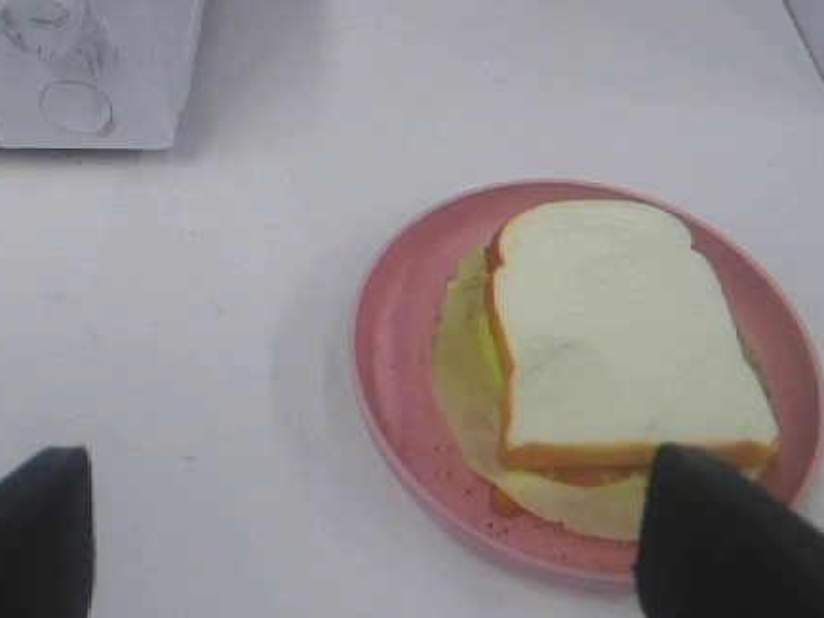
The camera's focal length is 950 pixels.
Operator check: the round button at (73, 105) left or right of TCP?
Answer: Left.
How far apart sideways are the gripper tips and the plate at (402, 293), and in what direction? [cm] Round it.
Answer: 2 cm to the right.
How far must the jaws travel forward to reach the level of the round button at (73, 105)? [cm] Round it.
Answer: 39 cm.
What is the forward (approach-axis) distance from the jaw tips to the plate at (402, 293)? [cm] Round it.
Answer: 33 cm.
